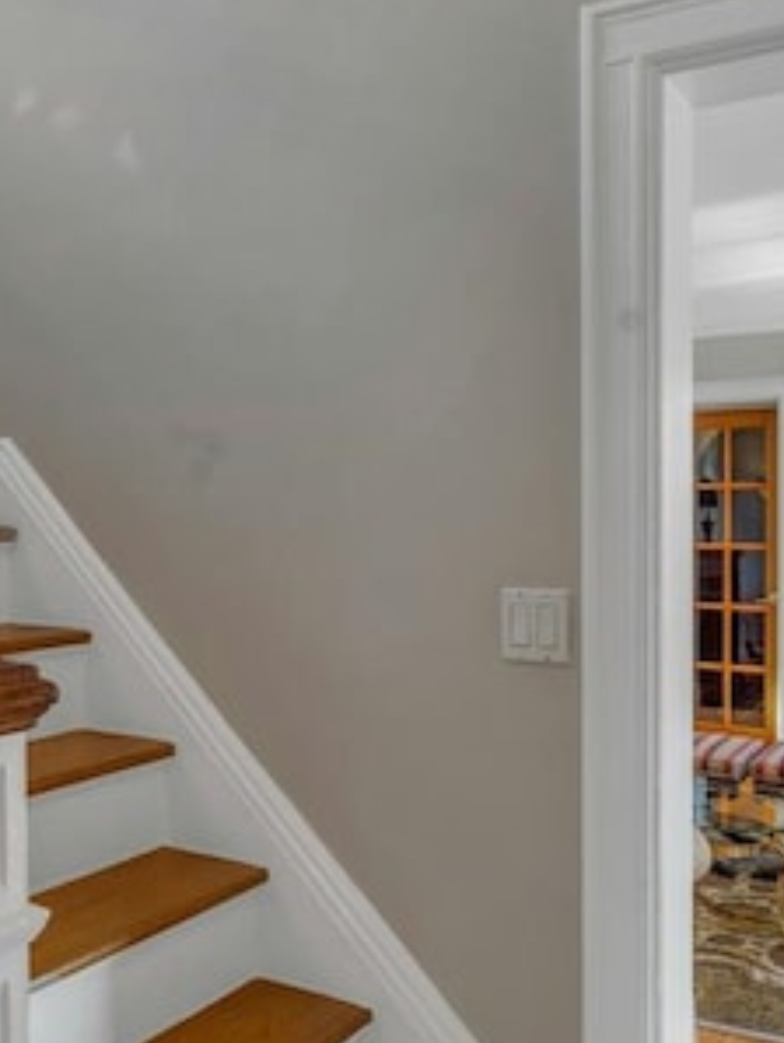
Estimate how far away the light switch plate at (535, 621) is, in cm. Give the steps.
Edges: (535, 586), (535, 664)
Actual span ≈ 12.1 cm
Apparent span = 664 − 586 = 78 px
Focal length ≈ 1030 px
Distance from the camera = focal length × actual span ÷ apparent span = 1030 × 12.1 ÷ 78 = 159.8 cm
